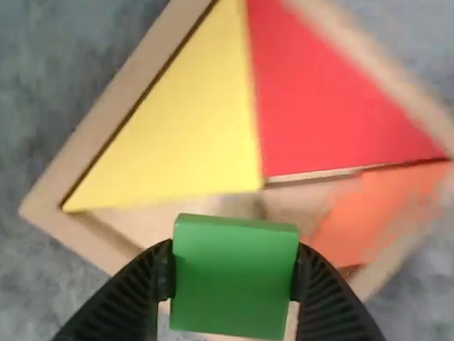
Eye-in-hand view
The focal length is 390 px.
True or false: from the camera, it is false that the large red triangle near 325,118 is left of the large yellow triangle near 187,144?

true

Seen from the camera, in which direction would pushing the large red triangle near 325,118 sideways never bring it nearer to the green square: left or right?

right

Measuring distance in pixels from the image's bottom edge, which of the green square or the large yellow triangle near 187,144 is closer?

the green square

